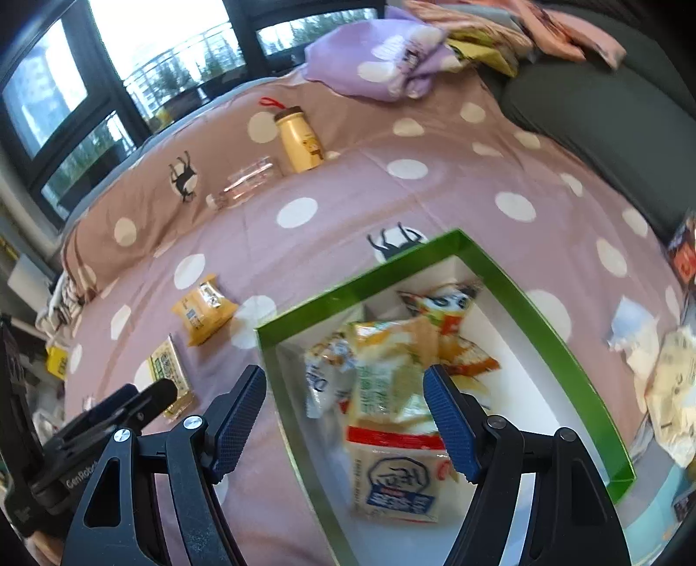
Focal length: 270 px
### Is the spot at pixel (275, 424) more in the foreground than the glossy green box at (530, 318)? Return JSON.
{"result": false}

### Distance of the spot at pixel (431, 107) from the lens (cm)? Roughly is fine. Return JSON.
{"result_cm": 49}

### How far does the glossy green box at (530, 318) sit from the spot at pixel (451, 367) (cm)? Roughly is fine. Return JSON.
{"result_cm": 7}

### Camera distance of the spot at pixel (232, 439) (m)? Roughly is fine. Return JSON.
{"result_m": 0.07}

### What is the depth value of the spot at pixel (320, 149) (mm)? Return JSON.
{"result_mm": 476}

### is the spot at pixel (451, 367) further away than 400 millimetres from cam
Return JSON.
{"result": false}

